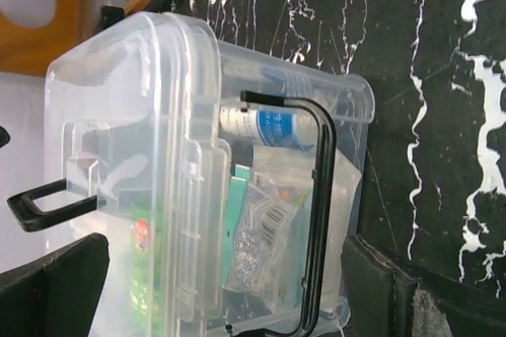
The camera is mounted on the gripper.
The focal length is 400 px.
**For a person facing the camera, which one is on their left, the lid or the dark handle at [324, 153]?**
The dark handle.

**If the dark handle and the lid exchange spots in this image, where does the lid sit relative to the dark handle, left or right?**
Right.

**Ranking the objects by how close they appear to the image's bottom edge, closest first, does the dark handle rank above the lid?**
Yes.

